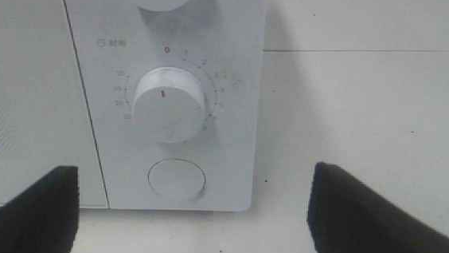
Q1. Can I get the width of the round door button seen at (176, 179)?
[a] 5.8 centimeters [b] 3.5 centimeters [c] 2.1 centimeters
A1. [b] 3.5 centimeters

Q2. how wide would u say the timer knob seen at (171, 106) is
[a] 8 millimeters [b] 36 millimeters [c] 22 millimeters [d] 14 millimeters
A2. [b] 36 millimeters

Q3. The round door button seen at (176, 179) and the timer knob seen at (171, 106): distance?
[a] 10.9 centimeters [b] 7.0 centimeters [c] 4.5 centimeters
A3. [b] 7.0 centimeters

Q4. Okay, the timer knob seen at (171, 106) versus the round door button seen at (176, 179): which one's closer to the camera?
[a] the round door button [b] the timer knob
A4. [b] the timer knob

